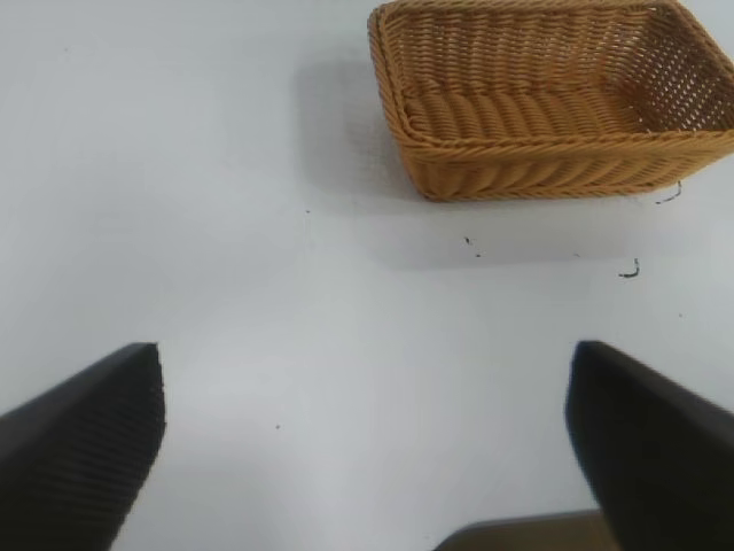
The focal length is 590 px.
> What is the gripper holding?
Nothing
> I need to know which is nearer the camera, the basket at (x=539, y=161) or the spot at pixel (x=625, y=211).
The basket at (x=539, y=161)
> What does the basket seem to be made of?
It seems to be made of woven wicker or a similar material.
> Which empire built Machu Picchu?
The Inca Empire built Machu Picchu.
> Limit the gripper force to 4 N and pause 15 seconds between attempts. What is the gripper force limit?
4 N
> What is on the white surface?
A brown basket
